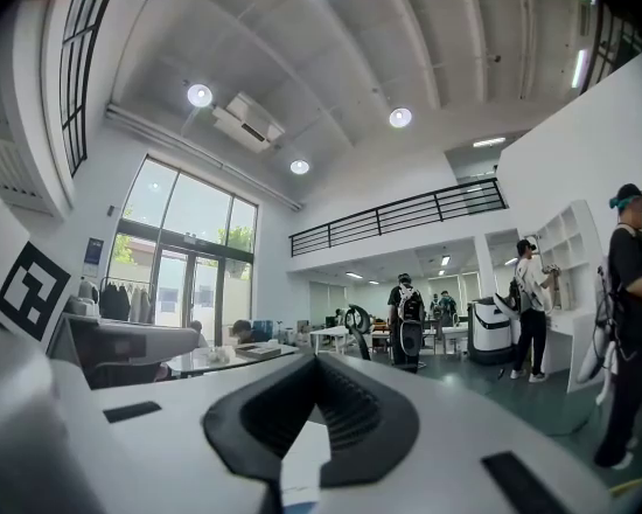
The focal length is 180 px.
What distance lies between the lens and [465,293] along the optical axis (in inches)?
243.71

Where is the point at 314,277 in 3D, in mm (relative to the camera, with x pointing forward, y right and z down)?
(6844, -249, 797)

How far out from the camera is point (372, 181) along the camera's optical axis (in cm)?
482.5

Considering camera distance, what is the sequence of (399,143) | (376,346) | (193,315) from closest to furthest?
(193,315)
(376,346)
(399,143)

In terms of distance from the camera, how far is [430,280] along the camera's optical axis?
21.509ft

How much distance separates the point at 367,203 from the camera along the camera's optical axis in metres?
4.82

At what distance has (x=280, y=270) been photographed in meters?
5.58

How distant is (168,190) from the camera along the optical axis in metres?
3.31

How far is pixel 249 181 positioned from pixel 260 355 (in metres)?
4.92

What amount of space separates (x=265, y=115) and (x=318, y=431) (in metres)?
4.92

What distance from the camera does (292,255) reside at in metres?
6.06

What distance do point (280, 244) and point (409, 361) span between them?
4881 mm

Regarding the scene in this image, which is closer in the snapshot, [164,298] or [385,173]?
[164,298]

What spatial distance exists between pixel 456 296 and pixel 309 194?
7.02 meters

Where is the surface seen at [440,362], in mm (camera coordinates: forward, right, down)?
(2445, 2123, 1823)

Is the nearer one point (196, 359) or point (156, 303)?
point (196, 359)

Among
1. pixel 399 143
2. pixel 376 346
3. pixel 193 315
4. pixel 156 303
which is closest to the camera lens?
pixel 156 303

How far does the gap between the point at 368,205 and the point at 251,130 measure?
3411 mm

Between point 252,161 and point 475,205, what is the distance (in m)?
6.09

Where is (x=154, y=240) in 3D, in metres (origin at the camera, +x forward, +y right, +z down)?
(2.941, -3.552, -0.426)

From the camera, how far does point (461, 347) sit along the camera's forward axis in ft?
8.63

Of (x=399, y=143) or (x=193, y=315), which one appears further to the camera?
(x=399, y=143)

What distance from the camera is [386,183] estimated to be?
15.005 feet
